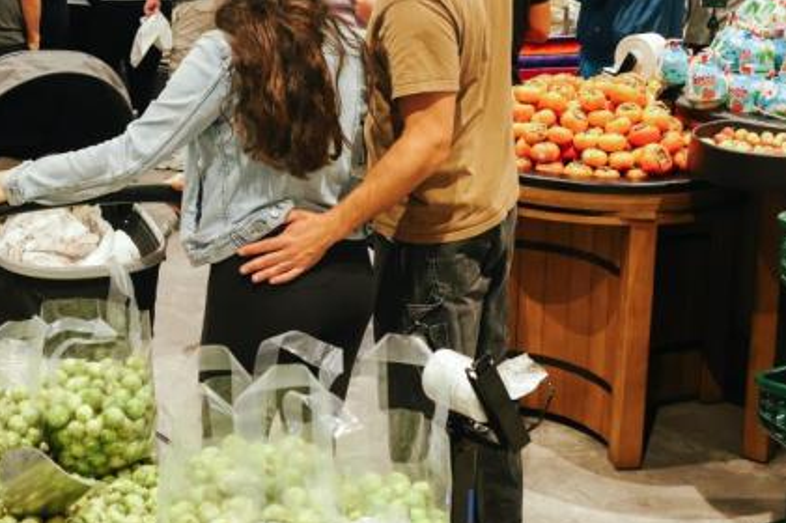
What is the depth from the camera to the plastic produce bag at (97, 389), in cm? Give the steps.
Edges: (114, 275), (132, 468)
Actual span across the line of sight ≈ 31.8 cm
Apparent span = √((132 - 114)² + (468 - 275)²) = 194 px
Focal length ≈ 1290 px
Distance = focal length × actual span / apparent span = 1290 × 31.8 / 194 = 211.5 cm
